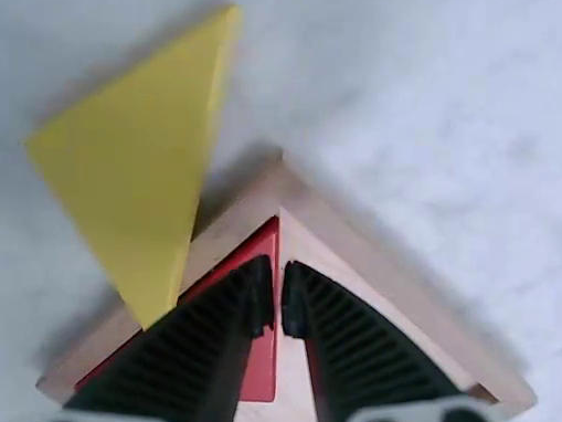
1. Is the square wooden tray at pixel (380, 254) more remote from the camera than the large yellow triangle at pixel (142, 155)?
Yes
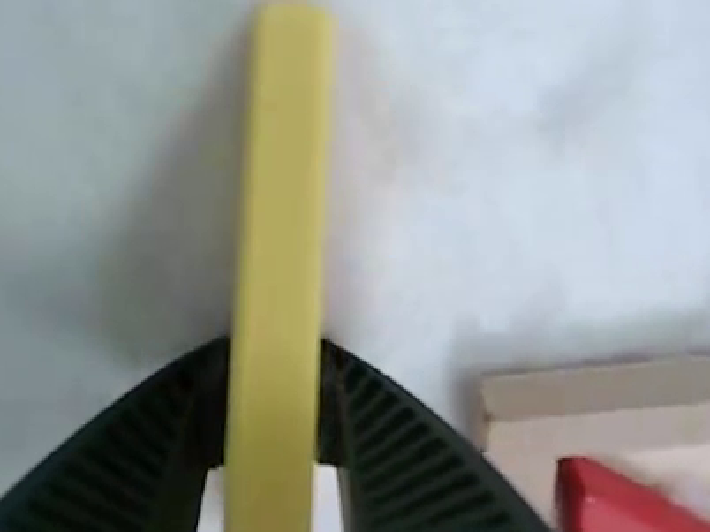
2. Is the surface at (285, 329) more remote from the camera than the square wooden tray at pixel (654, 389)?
No
